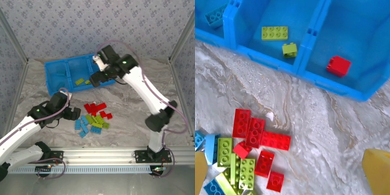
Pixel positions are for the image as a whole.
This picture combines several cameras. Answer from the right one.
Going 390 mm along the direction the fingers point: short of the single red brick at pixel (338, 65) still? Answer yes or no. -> no
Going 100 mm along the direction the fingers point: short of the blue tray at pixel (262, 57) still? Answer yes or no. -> yes
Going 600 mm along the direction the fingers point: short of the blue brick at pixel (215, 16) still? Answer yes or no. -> no
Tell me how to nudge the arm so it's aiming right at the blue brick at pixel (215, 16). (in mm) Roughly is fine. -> left: 166 and up: 88
